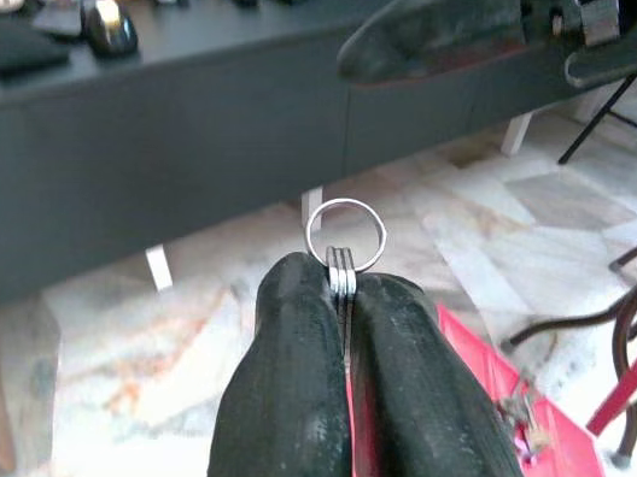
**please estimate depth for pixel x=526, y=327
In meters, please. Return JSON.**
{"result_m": 1.083}

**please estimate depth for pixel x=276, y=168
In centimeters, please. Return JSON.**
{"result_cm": 95.9}

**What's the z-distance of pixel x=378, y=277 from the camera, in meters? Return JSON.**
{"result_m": 0.093}

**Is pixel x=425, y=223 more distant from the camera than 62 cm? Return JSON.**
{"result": true}

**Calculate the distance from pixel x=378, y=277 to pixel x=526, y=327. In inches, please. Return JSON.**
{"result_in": 43.4}

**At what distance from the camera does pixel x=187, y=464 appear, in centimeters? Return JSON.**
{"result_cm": 83.8}

